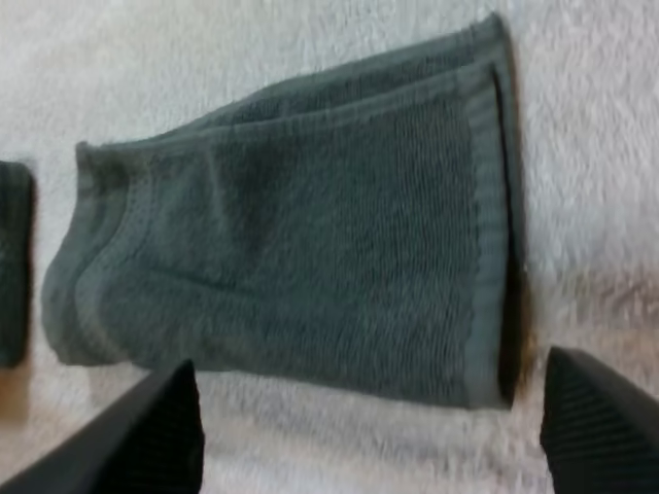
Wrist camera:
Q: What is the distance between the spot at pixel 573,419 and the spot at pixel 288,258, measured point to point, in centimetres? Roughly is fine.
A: It's about 20 centimetres.
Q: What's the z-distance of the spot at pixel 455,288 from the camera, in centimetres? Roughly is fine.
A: I'd estimate 24 centimetres.
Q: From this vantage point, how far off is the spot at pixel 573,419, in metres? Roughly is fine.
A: I'd say 0.10 metres.
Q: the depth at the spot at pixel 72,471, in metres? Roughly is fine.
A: Looks like 0.07 metres.
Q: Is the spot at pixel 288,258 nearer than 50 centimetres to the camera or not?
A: Yes
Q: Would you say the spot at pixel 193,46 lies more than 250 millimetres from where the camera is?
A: Yes
